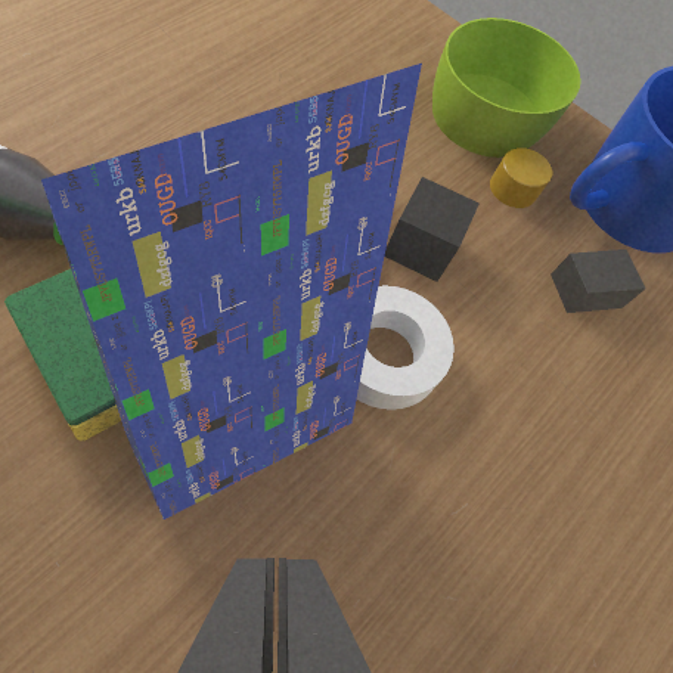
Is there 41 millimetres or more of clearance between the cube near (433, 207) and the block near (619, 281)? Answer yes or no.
yes
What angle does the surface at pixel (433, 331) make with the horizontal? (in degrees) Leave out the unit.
0
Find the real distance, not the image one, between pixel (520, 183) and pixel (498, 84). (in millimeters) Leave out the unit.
106
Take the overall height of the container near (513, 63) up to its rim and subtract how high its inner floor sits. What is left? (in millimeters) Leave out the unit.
39
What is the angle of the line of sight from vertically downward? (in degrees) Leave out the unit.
29
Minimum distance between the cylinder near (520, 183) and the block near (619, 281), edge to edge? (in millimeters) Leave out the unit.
49
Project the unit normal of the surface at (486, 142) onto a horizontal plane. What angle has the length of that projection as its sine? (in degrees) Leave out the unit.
78
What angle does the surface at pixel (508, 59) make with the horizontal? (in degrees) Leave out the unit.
81
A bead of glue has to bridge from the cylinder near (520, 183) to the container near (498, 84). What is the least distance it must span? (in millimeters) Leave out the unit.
6
